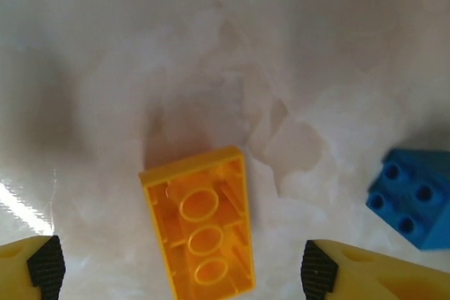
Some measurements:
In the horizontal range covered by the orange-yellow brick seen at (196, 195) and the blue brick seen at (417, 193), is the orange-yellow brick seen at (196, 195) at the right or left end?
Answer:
left
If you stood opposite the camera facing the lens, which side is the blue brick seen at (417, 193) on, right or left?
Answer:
left
